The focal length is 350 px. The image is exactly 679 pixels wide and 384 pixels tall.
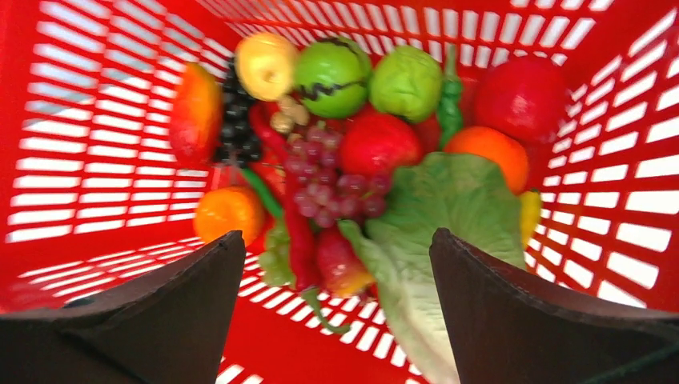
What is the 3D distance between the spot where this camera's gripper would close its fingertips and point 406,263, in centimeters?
12.3

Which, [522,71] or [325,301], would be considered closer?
[522,71]

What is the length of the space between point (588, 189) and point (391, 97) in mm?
170

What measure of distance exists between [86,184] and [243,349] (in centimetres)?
21.9

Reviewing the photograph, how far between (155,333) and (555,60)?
32.8cm

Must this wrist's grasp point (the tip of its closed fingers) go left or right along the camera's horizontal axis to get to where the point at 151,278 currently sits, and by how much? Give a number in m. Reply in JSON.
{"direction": "left", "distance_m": 0.047}

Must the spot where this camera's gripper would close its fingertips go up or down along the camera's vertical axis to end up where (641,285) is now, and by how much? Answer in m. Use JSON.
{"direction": "down", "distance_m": 0.032}

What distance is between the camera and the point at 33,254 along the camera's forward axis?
0.297 meters

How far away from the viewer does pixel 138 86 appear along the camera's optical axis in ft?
1.133

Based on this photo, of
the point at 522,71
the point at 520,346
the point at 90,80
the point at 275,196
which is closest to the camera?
the point at 520,346

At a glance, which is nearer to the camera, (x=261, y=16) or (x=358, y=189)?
(x=358, y=189)

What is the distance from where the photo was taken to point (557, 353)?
62mm

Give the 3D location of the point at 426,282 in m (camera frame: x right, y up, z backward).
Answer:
(0.064, -0.065, -0.243)

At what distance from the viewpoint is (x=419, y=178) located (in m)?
0.282

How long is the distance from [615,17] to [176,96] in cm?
38.4

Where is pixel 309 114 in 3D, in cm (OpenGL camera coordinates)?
(-2.9, 8.3, -37.7)

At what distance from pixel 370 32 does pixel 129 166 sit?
281mm

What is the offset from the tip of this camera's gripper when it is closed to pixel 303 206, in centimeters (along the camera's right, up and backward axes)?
(-2.8, 0.3, -16.9)

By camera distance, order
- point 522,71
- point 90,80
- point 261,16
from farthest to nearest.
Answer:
point 261,16, point 90,80, point 522,71

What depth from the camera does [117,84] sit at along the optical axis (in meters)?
0.329

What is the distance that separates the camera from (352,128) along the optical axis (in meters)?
0.328

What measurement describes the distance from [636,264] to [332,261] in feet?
0.705

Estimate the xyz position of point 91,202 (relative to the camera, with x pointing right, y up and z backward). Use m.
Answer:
(-0.239, -0.013, -0.337)

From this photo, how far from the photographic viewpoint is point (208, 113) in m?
0.374

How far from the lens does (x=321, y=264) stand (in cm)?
32.2

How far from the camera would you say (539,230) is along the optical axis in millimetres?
288

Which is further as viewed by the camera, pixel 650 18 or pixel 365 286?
pixel 365 286
